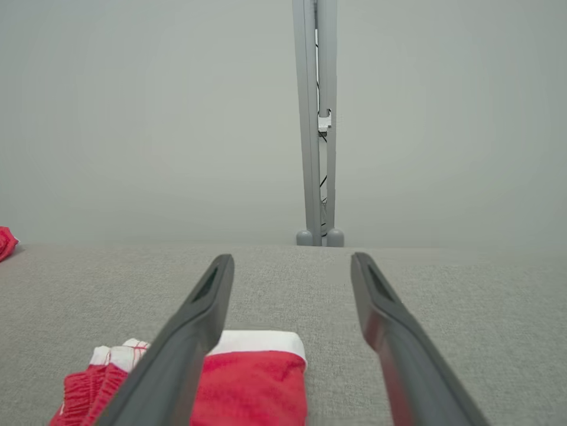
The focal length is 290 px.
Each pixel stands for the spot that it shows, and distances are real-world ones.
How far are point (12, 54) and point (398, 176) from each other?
0.85 m

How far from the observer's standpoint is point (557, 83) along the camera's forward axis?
0.47 metres

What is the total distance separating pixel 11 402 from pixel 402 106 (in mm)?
629

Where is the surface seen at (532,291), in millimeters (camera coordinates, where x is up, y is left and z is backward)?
(-80, -251, -285)

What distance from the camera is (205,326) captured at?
0.260 feet

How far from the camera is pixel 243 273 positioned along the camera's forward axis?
1.126 ft

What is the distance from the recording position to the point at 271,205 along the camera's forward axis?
673 mm

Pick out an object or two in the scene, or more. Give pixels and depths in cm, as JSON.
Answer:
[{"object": "garment", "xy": [259, 384], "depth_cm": 16.7}]

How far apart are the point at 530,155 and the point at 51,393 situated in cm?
75.2

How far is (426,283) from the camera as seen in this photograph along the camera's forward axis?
1.003 feet

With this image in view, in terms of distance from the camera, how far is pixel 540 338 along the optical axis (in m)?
0.23

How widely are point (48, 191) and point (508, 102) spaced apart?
1.04m

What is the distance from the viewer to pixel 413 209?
2.055 ft

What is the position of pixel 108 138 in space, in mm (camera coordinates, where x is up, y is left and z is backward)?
(165, 389, -654)

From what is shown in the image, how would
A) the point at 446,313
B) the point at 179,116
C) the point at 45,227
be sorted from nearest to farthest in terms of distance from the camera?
1. the point at 446,313
2. the point at 179,116
3. the point at 45,227

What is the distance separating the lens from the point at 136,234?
77.1 centimetres

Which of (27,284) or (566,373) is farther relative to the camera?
(27,284)

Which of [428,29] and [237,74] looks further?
[237,74]
